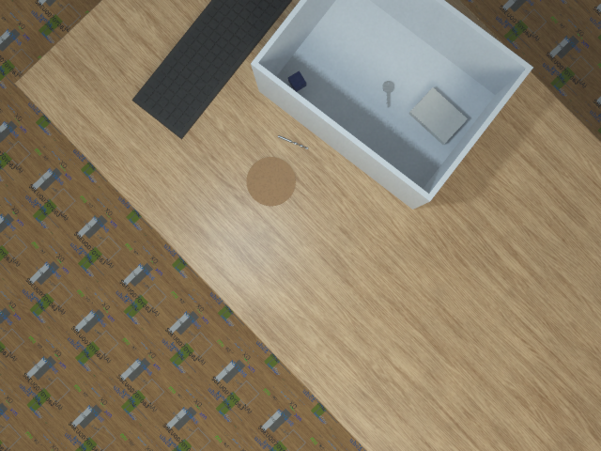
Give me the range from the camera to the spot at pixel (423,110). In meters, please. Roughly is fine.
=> Maybe 1.5 metres.
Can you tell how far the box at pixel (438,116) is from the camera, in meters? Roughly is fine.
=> The depth is 1.5 metres.
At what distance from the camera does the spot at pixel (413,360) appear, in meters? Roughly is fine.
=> It's 1.5 metres away.
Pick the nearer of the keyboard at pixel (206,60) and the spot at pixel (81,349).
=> The keyboard at pixel (206,60) sits closer.
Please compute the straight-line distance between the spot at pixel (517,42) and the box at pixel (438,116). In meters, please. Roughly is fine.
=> That's roughly 1.1 metres.
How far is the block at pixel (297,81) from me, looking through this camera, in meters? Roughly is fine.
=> Depth: 1.5 metres.
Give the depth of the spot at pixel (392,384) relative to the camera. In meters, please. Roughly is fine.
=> It's 1.5 metres away.
